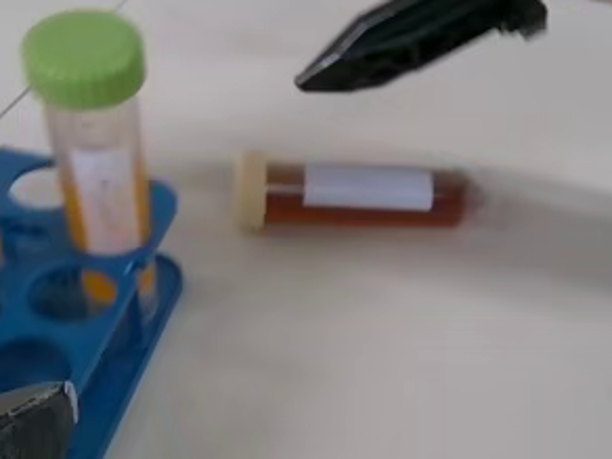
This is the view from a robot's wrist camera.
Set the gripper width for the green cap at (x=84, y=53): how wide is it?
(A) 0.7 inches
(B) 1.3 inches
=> B
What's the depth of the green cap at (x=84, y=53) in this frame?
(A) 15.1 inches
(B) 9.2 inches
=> B
